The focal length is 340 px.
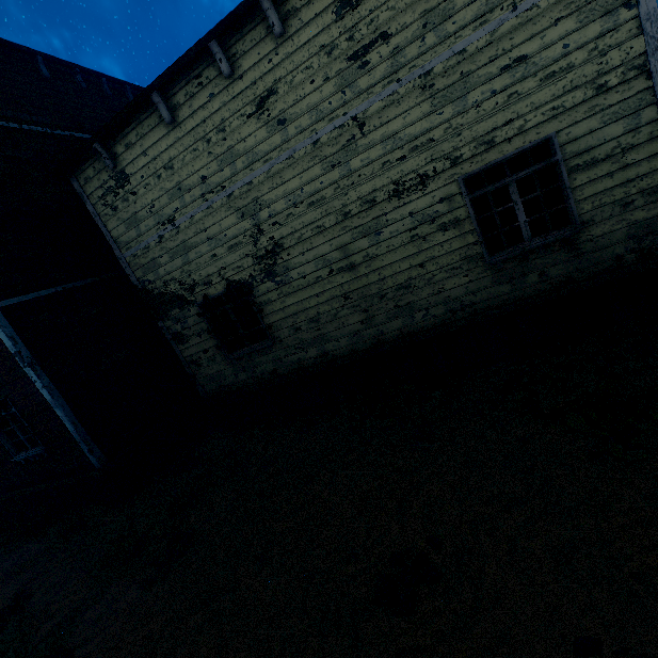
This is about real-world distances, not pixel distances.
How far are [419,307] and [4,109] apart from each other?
10.9 m

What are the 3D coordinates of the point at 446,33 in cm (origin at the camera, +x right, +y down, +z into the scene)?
(170, -430, 488)

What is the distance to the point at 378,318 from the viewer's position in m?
6.82

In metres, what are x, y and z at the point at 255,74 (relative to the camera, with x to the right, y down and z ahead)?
(-1.25, -4.38, 5.80)

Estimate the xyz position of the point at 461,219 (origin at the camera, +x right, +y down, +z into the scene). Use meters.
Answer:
(2.24, -1.88, 5.72)

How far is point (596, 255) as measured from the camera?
212 inches

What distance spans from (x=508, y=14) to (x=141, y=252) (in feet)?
25.9

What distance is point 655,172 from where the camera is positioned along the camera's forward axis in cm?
481

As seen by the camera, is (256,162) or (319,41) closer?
(319,41)

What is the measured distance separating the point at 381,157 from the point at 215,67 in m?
3.31

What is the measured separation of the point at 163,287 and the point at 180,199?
211 centimetres

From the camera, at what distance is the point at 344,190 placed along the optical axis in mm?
6098

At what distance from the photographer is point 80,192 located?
7.67m

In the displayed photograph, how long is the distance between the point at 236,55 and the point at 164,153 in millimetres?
2278

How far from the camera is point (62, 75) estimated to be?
32.7 ft

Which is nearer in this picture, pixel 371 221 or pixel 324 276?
pixel 371 221

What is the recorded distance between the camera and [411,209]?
5893 millimetres

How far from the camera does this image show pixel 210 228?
7.13 meters

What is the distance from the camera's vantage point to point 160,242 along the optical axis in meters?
7.59

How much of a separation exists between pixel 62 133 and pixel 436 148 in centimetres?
1015

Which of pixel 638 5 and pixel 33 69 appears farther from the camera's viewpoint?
pixel 33 69

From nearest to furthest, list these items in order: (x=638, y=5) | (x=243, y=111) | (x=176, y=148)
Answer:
1. (x=638, y=5)
2. (x=243, y=111)
3. (x=176, y=148)

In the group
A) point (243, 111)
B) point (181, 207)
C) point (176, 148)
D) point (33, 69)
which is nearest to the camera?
point (243, 111)
